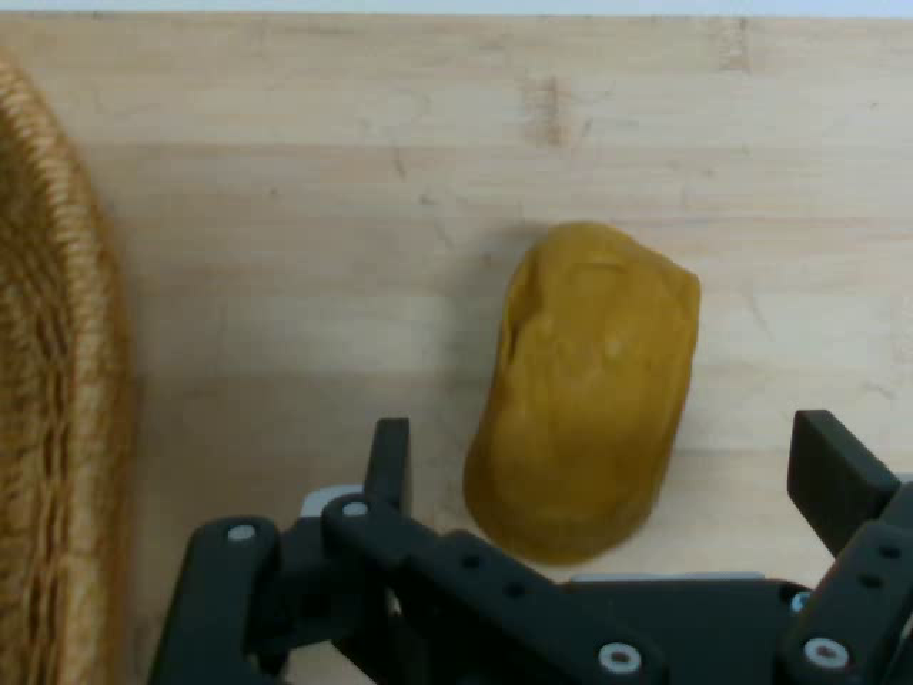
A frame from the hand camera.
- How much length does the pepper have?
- 3.6 inches.
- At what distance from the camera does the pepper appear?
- 8.4 inches.
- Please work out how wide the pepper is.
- 1.9 inches.
